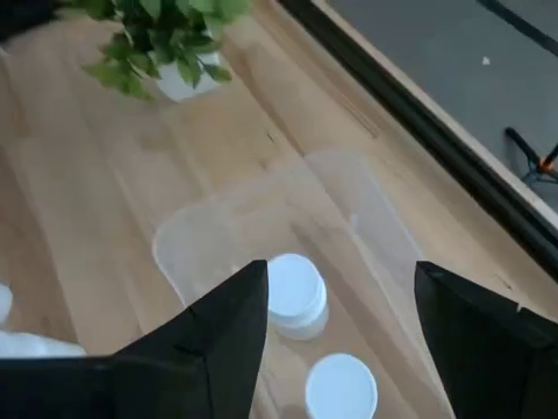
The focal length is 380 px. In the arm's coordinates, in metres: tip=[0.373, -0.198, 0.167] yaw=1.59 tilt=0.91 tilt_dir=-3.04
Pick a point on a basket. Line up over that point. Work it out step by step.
Basket: pixel (280, 221)
Where the gripper would land: (352, 369)
Error right in the image ~ -0.055 m
Error up in the image ~ 0.114 m
Image right, in the arm's axes = (cos(yaw), sin(yaw)) = (cos(1.59), sin(1.59)) = (-0.019, 1.000)
Image up, in the arm's axes = (-sin(yaw), cos(yaw)) = (-1.000, -0.019)
Move = error right * image right + error up * image up = -0.055 * (-0.019, 1.000) + 0.114 * (-1.000, -0.019) = (-0.113, -0.057) m
Goal = tip + move = (0.373, -0.198) + (-0.113, -0.057) = (0.260, -0.255) m
Distance to move = sqrt((-0.113)**2 + (-0.057)**2) = 0.127 m
Already lined up (within 0.02 m)? 0.127 >= 0.02, so no
